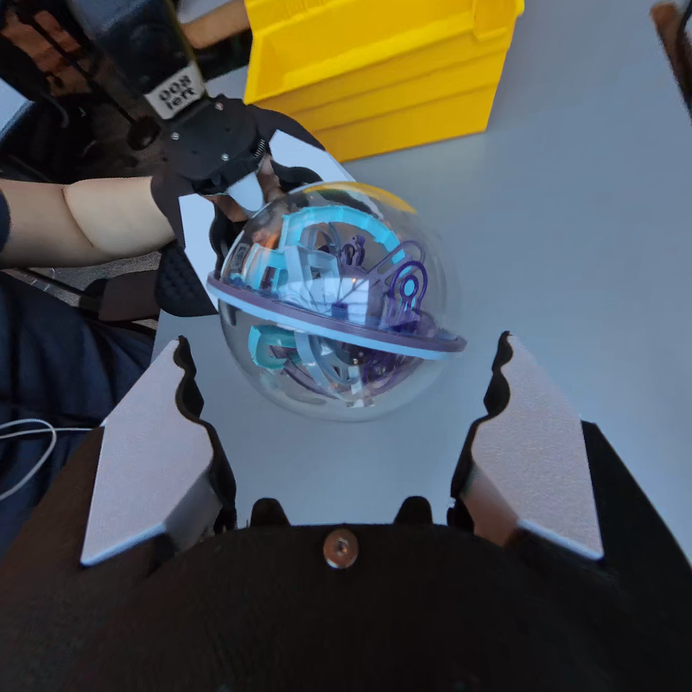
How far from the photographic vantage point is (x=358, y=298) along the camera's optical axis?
0.139m

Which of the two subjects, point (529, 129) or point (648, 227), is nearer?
point (648, 227)

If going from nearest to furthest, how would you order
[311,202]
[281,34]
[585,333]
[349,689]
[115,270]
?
1. [349,689]
2. [311,202]
3. [585,333]
4. [281,34]
5. [115,270]

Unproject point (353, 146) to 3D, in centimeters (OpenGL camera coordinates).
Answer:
(0.8, 23.0, -33.5)

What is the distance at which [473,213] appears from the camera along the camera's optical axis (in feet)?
0.971

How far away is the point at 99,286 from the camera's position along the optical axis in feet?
4.585

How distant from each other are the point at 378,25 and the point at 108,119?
2631 millimetres

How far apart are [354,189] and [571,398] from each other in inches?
9.05

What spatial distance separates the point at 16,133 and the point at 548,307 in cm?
94.4

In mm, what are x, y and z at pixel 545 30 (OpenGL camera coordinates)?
(221, 349, -322)

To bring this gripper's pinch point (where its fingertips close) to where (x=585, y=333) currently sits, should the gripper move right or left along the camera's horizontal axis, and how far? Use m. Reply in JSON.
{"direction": "right", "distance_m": 0.201}

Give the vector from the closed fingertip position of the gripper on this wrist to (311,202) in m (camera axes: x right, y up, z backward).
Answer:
(-0.018, 0.071, -0.017)

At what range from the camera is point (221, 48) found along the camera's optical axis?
2.486 feet

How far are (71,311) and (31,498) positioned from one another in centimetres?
23.3

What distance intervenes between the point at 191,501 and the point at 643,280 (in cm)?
34.0

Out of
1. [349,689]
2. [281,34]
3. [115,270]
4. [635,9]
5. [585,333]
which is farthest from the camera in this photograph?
[115,270]

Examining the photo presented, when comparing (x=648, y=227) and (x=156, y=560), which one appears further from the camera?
(x=648, y=227)

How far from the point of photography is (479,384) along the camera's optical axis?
0.837ft

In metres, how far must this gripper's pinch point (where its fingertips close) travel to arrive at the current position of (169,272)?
0.331

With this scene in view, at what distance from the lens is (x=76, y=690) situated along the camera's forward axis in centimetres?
3.7

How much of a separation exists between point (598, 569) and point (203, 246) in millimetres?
243

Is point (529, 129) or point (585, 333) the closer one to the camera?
point (585, 333)

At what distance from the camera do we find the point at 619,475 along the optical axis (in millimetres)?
66

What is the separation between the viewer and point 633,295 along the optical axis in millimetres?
238

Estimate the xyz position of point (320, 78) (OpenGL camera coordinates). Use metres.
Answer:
(-0.023, 0.240, -0.261)

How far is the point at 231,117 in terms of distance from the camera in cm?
21.7

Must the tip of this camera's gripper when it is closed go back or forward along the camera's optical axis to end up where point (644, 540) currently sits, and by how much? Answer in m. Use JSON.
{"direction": "back", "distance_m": 0.099}
